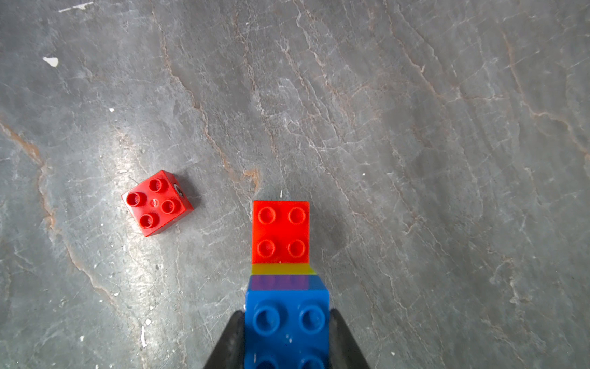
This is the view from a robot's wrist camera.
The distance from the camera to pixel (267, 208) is 12.5 centimetres.
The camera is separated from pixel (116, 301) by 16.0 centimetres.
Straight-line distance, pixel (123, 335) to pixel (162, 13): 23.3 centimetres.
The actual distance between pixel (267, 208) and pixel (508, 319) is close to 23.5 centimetres.
